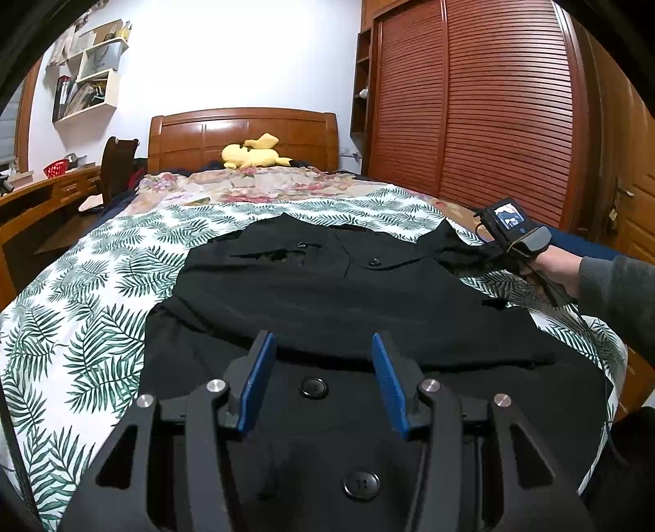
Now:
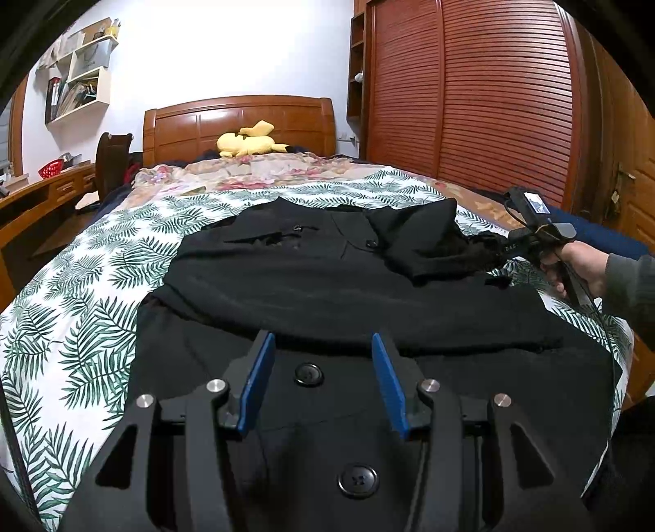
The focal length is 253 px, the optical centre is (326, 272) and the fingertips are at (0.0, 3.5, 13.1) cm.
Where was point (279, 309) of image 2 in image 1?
[285, 324]
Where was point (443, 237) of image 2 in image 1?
[443, 257]
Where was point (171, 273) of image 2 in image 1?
[179, 285]
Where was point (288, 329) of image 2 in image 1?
[294, 343]
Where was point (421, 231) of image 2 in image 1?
[422, 251]
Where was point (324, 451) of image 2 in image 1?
[329, 458]
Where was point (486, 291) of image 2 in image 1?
[483, 311]
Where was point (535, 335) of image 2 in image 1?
[528, 352]
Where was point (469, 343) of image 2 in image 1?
[465, 359]
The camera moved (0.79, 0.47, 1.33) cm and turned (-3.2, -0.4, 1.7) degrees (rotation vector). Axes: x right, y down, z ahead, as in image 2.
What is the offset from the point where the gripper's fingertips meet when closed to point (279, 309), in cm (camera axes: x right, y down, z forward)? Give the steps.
In image 1: (285, 324)
Lens distortion: too large to triangulate
Depth ≈ 24.8 cm
Right of the camera = (x - centre x) × depth / focal length = (279 - 326) × 24.8 / 253 = -4.6 cm
Down from the camera = (y - centre y) × depth / focal length = (309 - 272) × 24.8 / 253 = 3.6 cm
Offset = (right, down, depth) - fingertips = (-4.6, 3.6, 24.8) - (0.0, 3.5, 13.1) = (-4.6, 0.1, 11.7) cm
Between the fingers? no
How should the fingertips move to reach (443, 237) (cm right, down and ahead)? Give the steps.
In image 1: (443, 257)
Lens distortion: small
Corrected for the turn = (443, 257) rotated by (3.2, 0.4, -1.7) degrees = (445, 239)
Disparity in x = 445 - 443 = 2 px, too small to triangulate
Depth ≈ 31.7 cm
Right of the camera ≈ 16.2 cm
Down from the camera ≈ -4.7 cm
Offset = (right, down, depth) - fingertips = (16.2, -4.7, 31.7) - (0.0, 3.5, 13.1) = (16.2, -8.2, 18.6) cm
Between the fingers? no
